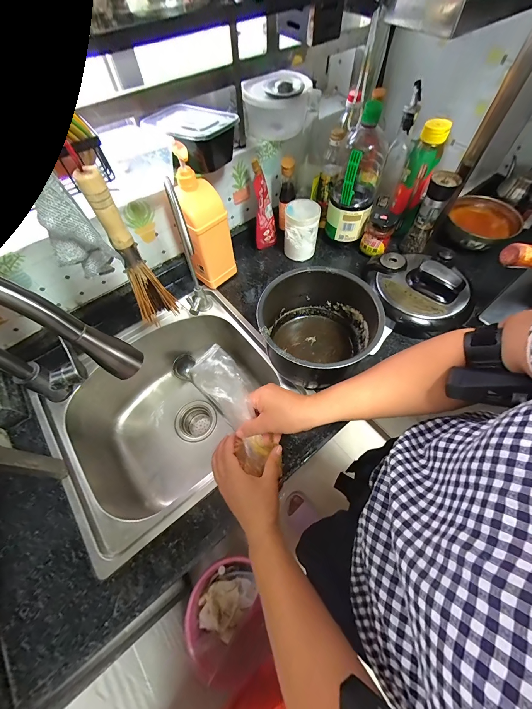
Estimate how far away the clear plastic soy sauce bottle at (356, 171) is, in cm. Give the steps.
Edge pixels: (381, 101), (335, 241)
Real size across the view ≈ 33.8 cm
Size in pixels = √((381 - 335)² + (241 - 101)²) = 147 px
Focal length ≈ 270 px
Distance = focal length × real size / size in pixels = 270 × 33.8 / 147 = 62.1 cm
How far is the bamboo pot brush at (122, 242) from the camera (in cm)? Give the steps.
Edge pixels: (88, 166), (159, 311)
Real size across the view ≈ 24.0 cm
Size in pixels = √((159 - 88)² + (311 - 166)²) = 161 px
Distance = focal length × real size / size in pixels = 270 × 24.0 / 161 = 40.2 cm
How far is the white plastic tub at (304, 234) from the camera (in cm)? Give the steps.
Edge pixels: (304, 198), (296, 261)
Real size across the view ≈ 16.3 cm
Size in pixels = √((304 - 296)² + (261 - 198)²) = 64 px
Distance = focal length × real size / size in pixels = 270 × 16.3 / 64 = 68.8 cm
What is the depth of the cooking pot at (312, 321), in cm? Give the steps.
Edge pixels: (256, 325), (385, 325)
Real size across the view ≈ 25.2 cm
Size in pixels = 385 - 256 = 129 px
Distance = focal length × real size / size in pixels = 270 × 25.2 / 129 = 52.7 cm
